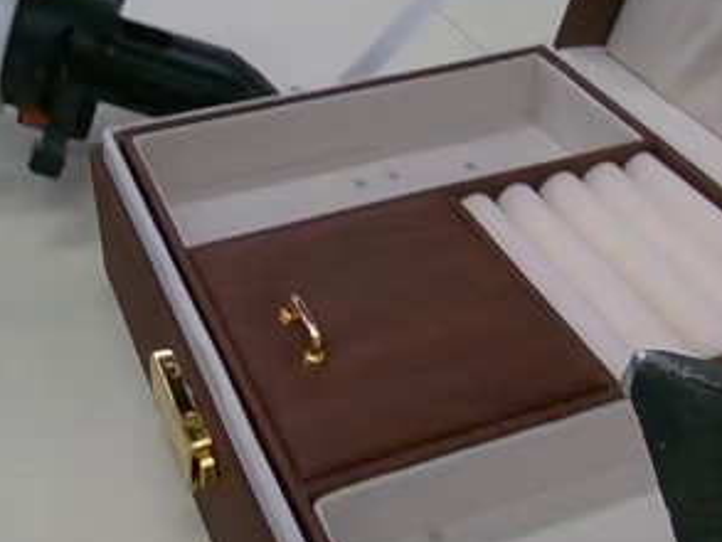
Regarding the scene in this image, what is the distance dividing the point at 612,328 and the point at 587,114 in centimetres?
11.3

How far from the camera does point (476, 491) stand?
0.710 feet

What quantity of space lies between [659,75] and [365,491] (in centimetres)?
20.6

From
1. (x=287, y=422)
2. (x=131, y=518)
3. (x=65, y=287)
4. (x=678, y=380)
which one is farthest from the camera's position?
(x=65, y=287)

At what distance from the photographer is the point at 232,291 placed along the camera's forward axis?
238 mm

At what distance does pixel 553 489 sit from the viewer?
232 millimetres

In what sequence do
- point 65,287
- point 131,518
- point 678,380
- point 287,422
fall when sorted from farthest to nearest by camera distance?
point 65,287 > point 131,518 > point 287,422 > point 678,380

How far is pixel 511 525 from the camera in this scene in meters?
0.232

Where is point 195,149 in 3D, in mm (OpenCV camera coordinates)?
(-53, -38, 302)

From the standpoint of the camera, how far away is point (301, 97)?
31.5cm

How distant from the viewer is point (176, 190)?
30.5cm

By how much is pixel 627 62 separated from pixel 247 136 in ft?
0.452

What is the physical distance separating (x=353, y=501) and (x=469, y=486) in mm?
30

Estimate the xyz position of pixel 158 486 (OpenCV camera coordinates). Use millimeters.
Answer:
(-55, 59, 256)

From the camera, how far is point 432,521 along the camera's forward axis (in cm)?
21.6

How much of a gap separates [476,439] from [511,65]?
17.4 cm

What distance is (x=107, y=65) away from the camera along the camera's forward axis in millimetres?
324

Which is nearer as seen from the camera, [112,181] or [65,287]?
[112,181]

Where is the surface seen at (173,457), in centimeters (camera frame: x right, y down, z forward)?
(-5.3, 5.2, 26.4)

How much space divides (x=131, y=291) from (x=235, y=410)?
0.284ft

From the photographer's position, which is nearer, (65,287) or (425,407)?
(425,407)

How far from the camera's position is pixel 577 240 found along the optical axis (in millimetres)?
272

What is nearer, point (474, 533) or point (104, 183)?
point (474, 533)
